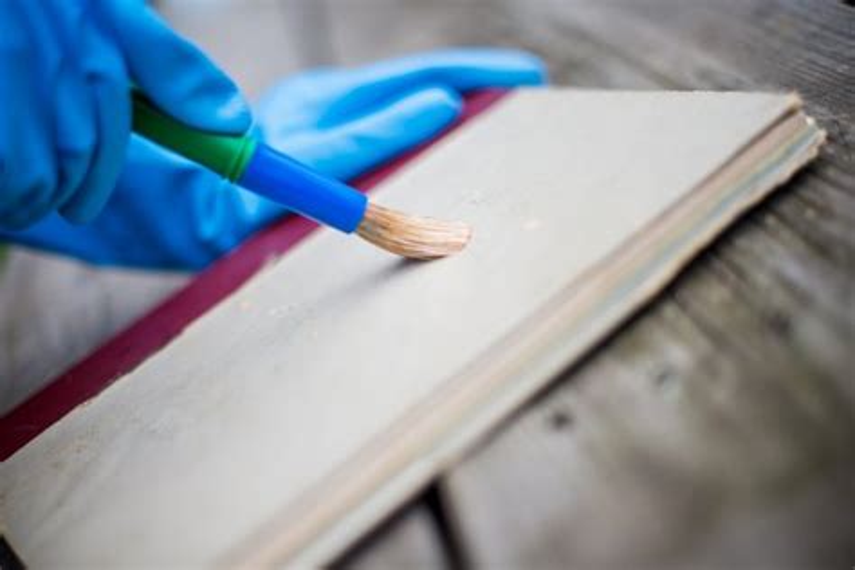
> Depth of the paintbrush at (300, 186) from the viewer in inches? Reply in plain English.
Roughly 14.6 in from the viewpoint.
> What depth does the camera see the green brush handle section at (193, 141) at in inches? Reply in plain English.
I'd say 14.2 in.
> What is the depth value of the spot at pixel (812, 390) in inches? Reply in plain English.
Around 10.7 in.
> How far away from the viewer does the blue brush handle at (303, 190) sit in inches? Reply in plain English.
Maybe 14.6 in.
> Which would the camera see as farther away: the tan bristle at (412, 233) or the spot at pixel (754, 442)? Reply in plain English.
The tan bristle at (412, 233) lies farther out.
